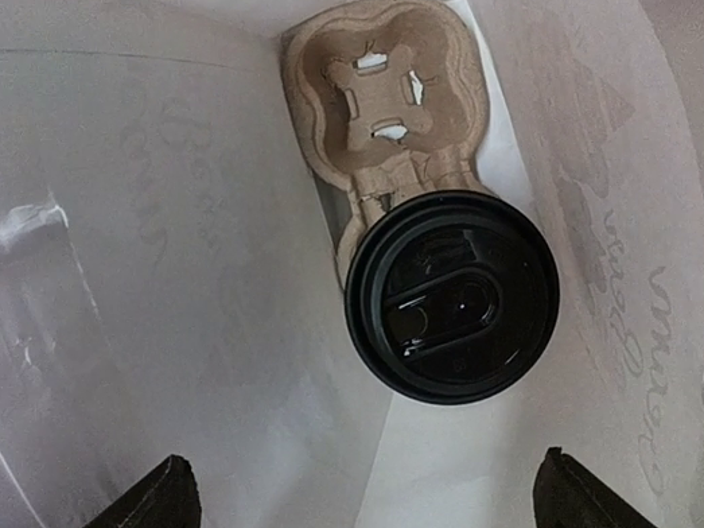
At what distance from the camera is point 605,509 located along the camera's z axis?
0.222 ft

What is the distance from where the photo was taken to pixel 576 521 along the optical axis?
76 mm

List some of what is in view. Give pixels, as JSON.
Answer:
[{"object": "takeout coffee", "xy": [451, 297]}, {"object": "pulp carrier", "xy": [385, 96]}, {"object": "paper bag", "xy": [151, 205]}]

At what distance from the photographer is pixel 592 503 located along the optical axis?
0.07 metres

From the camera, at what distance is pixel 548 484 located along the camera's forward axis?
0.301ft

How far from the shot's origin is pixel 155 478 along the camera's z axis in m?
0.08
